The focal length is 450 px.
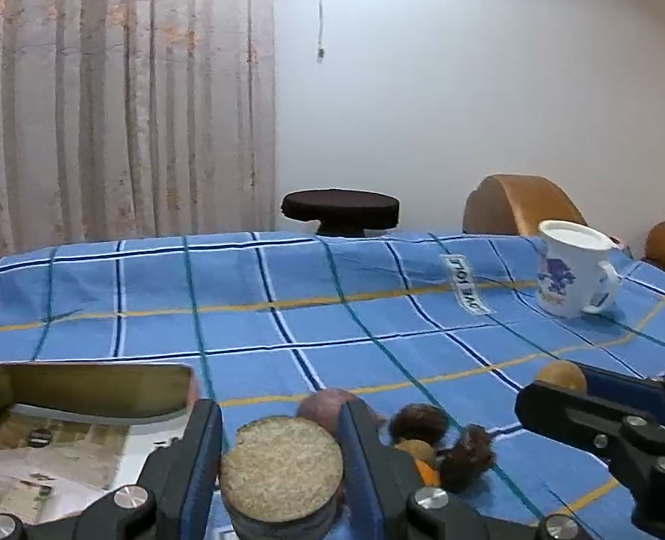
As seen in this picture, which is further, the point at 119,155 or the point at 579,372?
the point at 119,155

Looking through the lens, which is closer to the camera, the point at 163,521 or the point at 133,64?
the point at 163,521

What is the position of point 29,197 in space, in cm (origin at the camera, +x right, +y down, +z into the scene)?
(-86.9, -22.8, 106.7)

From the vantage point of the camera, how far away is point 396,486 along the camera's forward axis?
0.082 metres

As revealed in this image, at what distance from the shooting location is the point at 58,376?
246mm

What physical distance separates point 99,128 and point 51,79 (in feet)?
0.897

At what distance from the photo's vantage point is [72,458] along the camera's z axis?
22.0 cm

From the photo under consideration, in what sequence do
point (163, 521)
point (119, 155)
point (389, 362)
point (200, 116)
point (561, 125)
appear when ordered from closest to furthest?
1. point (163, 521)
2. point (389, 362)
3. point (119, 155)
4. point (200, 116)
5. point (561, 125)

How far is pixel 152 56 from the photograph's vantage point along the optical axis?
4.801 feet

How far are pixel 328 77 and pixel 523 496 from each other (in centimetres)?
269.0

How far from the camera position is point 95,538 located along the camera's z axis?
57 millimetres

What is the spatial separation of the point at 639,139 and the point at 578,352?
2666mm

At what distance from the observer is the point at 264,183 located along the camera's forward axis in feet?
8.512

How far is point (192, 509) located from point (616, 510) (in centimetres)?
25.2

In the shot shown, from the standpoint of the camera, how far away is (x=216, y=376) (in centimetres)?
32.9

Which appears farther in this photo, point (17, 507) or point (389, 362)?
point (389, 362)

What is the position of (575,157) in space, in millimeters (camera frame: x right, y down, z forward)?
(1495, -693, 2375)

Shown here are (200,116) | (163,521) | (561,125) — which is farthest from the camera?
(561,125)

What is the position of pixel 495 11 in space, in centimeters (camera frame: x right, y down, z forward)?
(101.2, -153.1, 220.9)

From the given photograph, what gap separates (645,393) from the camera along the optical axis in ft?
0.462

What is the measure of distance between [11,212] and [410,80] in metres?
2.224

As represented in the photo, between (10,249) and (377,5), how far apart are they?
93.47 inches

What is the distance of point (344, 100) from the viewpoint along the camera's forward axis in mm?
2598
